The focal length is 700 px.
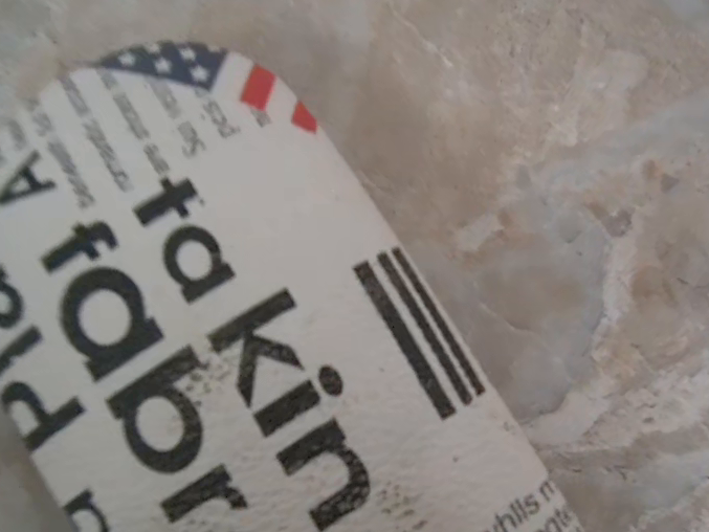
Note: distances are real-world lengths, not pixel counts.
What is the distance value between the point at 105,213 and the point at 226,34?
57 millimetres

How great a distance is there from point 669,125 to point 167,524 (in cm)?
12.7

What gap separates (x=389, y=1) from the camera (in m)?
0.15

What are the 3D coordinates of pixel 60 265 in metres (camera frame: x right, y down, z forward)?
(-0.040, 0.001, 0.098)

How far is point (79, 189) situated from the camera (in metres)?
0.10

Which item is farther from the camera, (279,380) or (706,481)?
(706,481)

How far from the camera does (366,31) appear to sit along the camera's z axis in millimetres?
149

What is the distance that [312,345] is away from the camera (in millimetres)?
95

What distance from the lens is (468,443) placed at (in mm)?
93

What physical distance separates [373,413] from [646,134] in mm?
96

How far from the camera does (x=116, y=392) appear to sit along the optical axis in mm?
94

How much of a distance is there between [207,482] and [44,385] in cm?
2.6

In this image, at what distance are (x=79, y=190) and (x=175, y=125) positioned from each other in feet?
0.05

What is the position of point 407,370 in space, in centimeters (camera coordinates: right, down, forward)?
(0.7, 1.4, 9.5)

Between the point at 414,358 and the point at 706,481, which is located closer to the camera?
the point at 414,358

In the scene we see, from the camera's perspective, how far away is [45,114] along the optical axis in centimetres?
10.7

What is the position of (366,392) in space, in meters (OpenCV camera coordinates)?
(0.002, 0.017, 0.093)

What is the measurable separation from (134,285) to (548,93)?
9.5 cm

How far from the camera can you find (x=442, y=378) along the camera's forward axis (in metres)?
0.10

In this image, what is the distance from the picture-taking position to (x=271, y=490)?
90 millimetres
